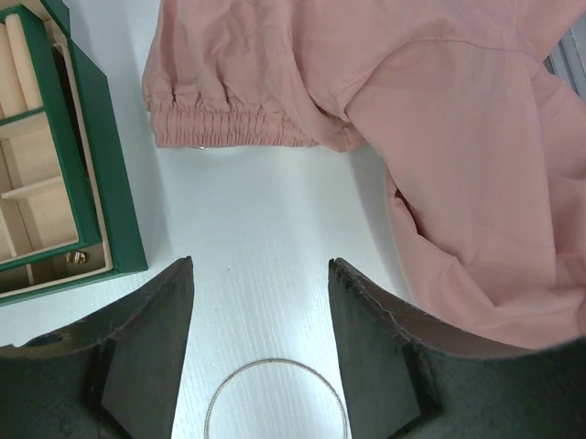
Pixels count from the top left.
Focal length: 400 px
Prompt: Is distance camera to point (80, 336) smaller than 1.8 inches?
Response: no

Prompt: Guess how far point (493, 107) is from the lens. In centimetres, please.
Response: approx. 25.6 centimetres

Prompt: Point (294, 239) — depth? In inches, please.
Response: approx. 12.5 inches

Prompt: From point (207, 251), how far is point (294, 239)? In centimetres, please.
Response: approx. 7.1 centimetres

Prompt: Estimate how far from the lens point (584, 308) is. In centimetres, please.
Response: approx. 29.5 centimetres

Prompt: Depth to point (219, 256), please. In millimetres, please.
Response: approx. 315 millimetres

